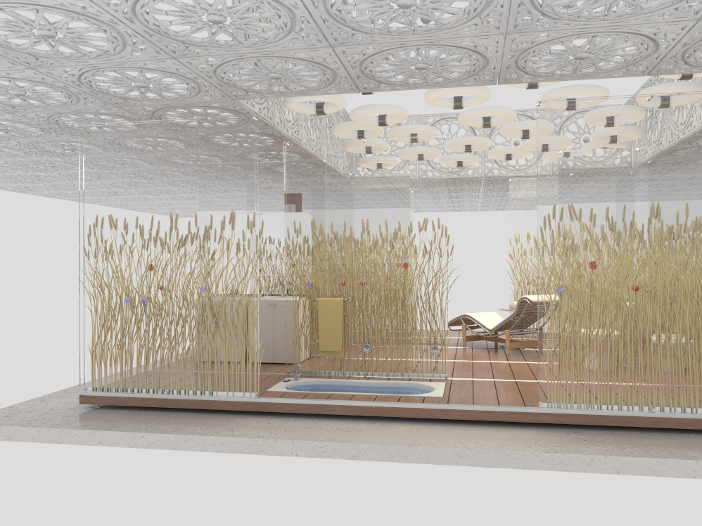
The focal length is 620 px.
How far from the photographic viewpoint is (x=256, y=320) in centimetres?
580

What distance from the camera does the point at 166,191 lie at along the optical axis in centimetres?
590

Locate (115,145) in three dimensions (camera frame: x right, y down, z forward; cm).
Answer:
(-227, -113, 600)

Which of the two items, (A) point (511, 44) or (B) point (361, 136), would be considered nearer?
(A) point (511, 44)

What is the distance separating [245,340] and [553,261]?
9.26 ft

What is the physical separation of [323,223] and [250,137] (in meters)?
1.49

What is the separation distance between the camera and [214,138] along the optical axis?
5.81m

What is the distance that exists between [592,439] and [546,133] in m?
2.52

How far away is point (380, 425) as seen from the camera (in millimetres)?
5413

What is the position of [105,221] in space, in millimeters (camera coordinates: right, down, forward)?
(-2373, -404, 6016)

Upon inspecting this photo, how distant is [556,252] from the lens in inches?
206

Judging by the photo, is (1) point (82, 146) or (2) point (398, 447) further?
(1) point (82, 146)

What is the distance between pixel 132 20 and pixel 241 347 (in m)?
2.96

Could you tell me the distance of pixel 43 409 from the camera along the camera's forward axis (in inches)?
239

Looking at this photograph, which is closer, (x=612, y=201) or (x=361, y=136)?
(x=612, y=201)

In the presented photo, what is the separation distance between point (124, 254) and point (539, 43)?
411cm

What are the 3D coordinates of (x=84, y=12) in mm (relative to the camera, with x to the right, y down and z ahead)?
(-1642, -1546, 3840)

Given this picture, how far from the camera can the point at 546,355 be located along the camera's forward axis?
5.24 meters

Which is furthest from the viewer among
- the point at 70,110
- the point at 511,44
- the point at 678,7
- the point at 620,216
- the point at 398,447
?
the point at 70,110

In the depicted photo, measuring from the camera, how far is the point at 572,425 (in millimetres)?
5355

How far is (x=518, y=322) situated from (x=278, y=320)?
3.32m

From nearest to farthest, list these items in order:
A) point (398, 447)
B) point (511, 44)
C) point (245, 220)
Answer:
point (511, 44), point (398, 447), point (245, 220)

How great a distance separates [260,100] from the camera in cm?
666
